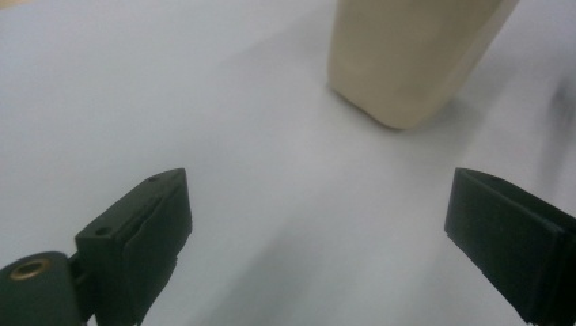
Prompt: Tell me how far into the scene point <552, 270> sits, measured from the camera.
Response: About 6.1 centimetres from the camera.

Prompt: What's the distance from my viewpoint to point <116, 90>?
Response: It's roughly 21.4 centimetres from the lens.

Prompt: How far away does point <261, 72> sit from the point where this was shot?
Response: Maybe 23.3 centimetres.

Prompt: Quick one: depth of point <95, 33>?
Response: 25.5 centimetres, roughly.

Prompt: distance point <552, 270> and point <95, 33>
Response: It comes to 32.6 centimetres.

